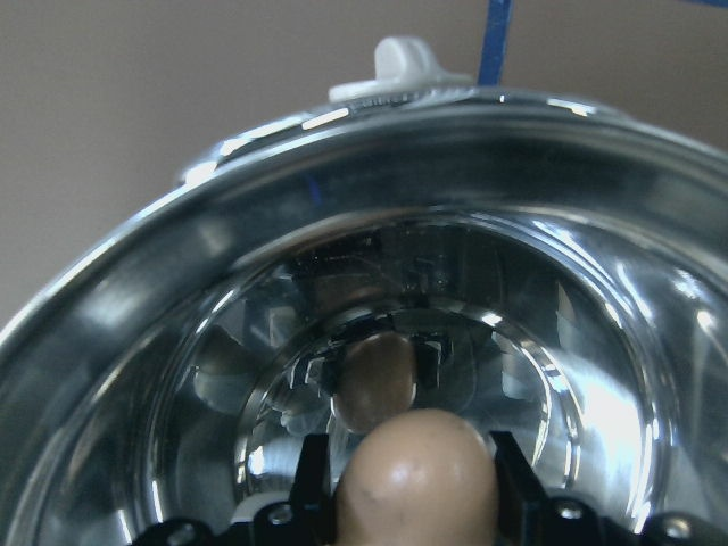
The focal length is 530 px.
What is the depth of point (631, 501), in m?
0.195
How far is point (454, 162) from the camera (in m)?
0.096
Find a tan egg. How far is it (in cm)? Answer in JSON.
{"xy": [418, 484], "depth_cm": 13.0}
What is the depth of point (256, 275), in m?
0.160
